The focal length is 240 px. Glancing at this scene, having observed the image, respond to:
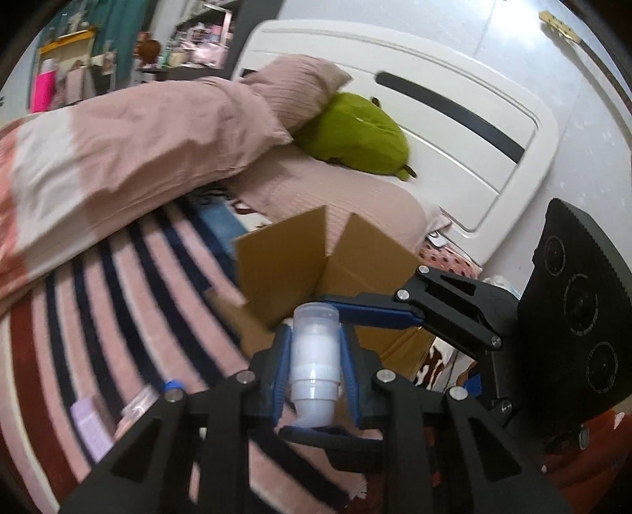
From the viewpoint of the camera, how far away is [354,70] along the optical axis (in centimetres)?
63.9

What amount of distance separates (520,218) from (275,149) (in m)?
0.787

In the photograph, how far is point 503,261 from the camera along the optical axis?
2.102 feet

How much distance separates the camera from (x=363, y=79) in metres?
0.636

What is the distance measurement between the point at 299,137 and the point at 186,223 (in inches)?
15.76

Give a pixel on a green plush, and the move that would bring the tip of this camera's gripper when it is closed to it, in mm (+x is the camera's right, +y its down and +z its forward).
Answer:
[356, 135], offset (105, -374, 417)

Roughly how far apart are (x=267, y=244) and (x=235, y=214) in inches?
12.05

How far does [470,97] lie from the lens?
1.504ft

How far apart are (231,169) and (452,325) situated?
0.484 metres

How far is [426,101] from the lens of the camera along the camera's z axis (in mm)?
548

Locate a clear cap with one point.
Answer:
(315,364)

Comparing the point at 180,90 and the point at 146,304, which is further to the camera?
the point at 180,90

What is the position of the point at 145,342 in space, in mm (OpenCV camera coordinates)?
(-226, 99, 254)

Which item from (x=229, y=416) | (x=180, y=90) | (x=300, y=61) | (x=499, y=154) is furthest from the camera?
(x=499, y=154)

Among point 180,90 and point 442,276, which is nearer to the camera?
point 442,276

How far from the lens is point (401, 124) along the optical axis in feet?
2.051

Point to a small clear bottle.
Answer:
(136, 403)

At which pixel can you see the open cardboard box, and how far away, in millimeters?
(316, 261), 303 millimeters

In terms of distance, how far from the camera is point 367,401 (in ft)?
0.232

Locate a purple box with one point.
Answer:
[89, 427]

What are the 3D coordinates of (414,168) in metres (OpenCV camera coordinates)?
(0.305, -0.302, 0.651)

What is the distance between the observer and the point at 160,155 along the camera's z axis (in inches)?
12.83

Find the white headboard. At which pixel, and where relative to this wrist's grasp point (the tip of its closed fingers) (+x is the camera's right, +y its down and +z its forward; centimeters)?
(454, 131), offset (40.4, -43.0, 40.1)
